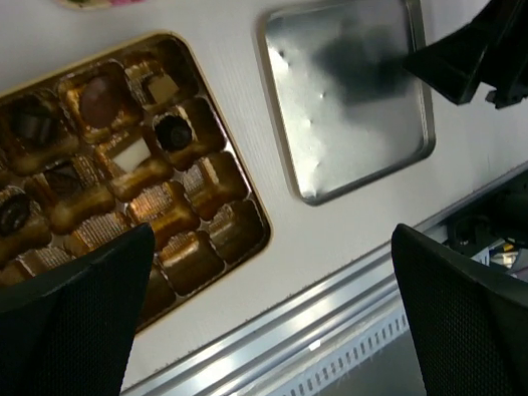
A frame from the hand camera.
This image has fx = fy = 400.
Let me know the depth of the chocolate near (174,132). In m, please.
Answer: ~0.286 metres
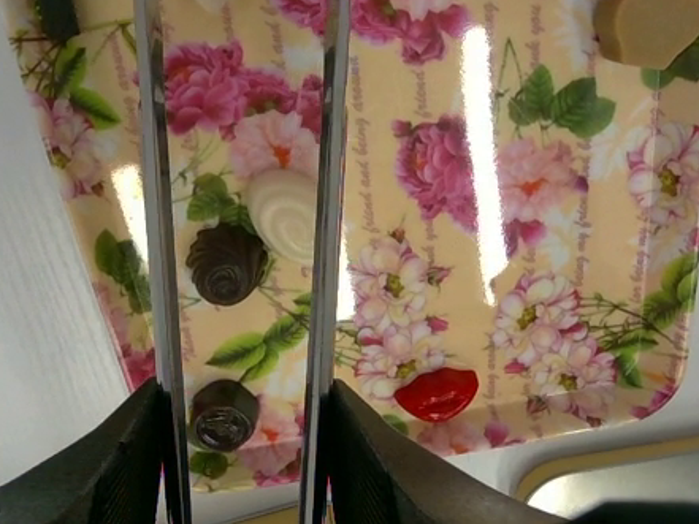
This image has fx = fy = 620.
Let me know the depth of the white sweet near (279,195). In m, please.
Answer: ~0.209 metres
